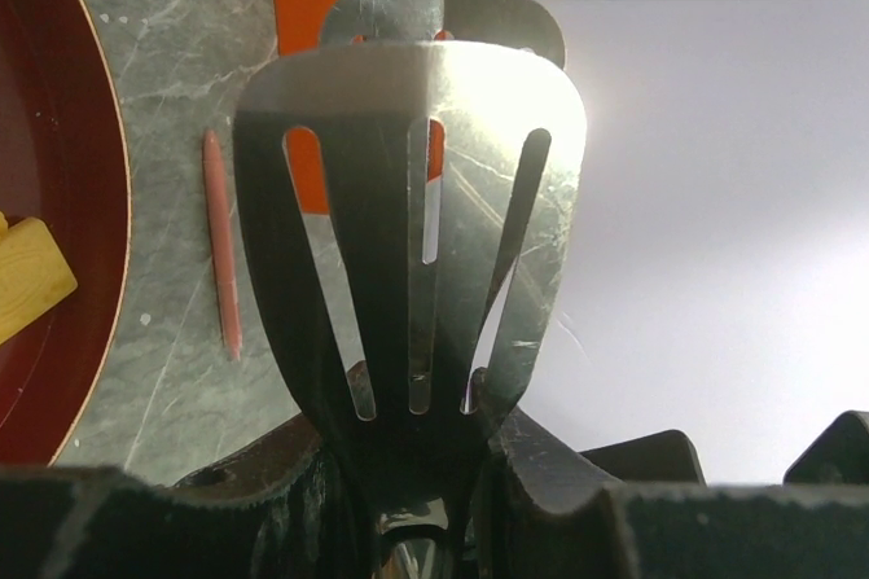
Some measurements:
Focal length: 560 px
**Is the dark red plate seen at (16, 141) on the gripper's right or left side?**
Left

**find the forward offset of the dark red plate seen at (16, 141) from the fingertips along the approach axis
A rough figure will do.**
11 centimeters

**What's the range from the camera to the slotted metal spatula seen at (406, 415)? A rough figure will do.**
9 centimeters

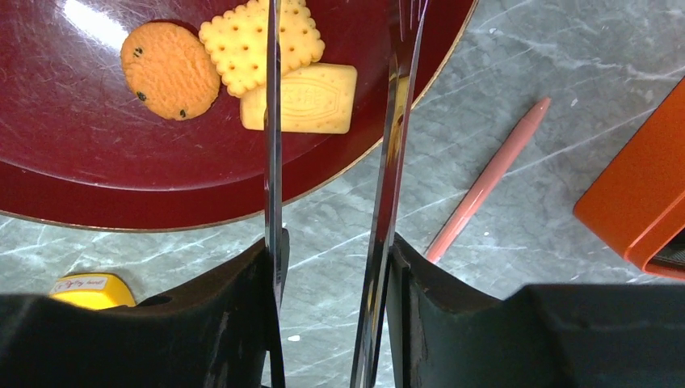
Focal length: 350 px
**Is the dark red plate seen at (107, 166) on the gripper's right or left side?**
Left

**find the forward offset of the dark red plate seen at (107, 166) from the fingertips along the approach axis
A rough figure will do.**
5 centimeters

